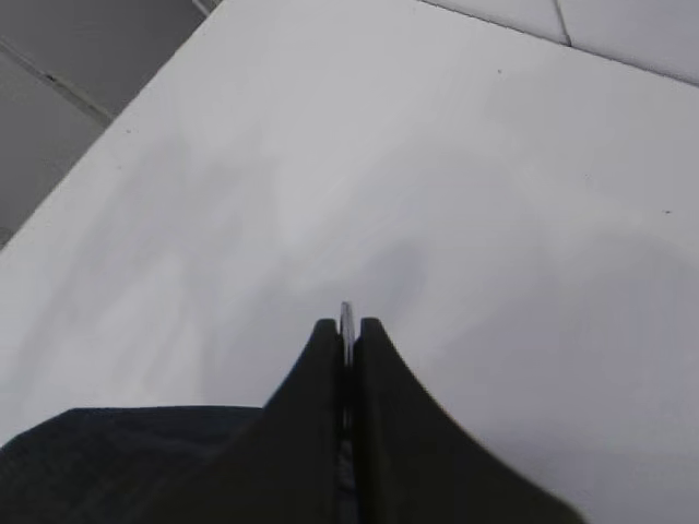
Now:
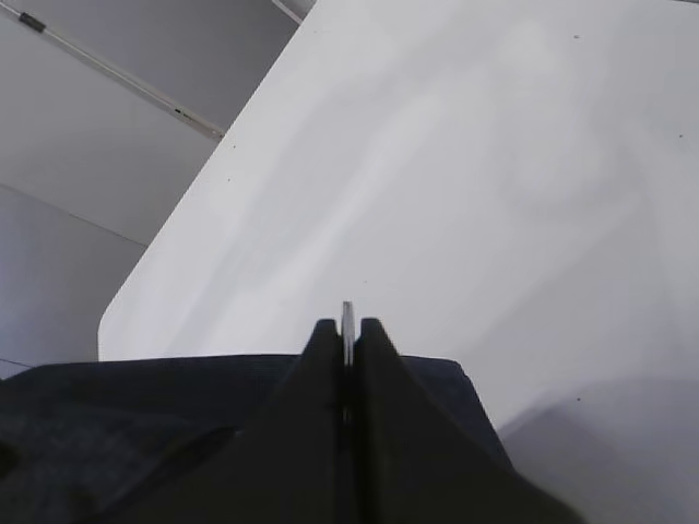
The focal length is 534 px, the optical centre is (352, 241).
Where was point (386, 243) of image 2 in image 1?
[293, 256]
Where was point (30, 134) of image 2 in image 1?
out of view
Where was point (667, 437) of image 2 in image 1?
[564, 459]
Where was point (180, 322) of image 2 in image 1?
[37, 323]
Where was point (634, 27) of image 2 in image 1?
[542, 79]
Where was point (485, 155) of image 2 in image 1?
[400, 179]
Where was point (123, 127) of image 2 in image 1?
out of view
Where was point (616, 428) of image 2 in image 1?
[518, 450]
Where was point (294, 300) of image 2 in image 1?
[185, 308]
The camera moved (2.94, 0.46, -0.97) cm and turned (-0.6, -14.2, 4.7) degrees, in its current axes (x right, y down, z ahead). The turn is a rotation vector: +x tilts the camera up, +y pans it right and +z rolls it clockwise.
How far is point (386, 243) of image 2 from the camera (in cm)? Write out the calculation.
Match in image 1: (293, 256)
Lens distortion: small
With the camera's turn undone = (293, 256) rotated by (0.6, 14.2, -4.7) degrees = (427, 250)
Shift in x = 427 − 386 = 41 px
Pixels from centre = 427 − 352 = 75 px
Depth = (focal length × move right − pixels from centre × move ahead) / shift = (534 × 2.94 − 75 × (-0.97)) / 41 = (1569.96 − (-72.75)) / 41 = 1642.71 / 41 = 40.1 cm
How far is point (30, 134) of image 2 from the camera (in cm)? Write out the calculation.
Match in image 1: out of view, so can't triangulate
Depth by eye ≈ 137.3 cm
